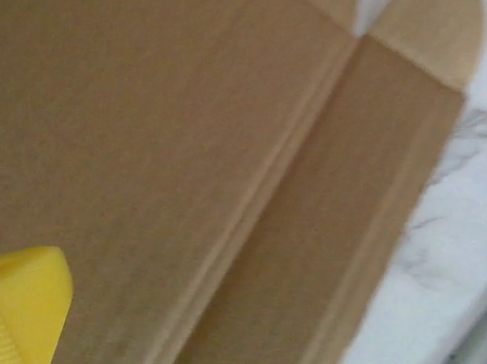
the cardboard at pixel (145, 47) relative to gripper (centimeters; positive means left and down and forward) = [4.6, -3.1, 6.8]
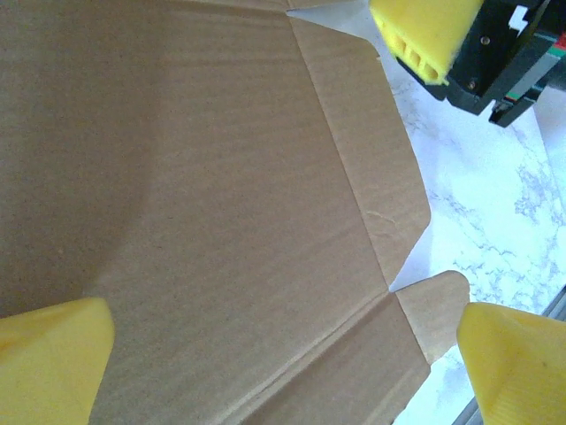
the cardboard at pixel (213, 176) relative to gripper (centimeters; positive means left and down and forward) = [2.9, -1.7, 5.7]
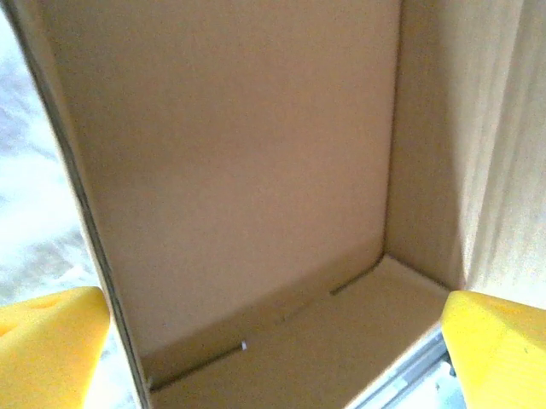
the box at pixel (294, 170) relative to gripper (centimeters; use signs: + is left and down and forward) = [-0.8, -1.0, 7.3]
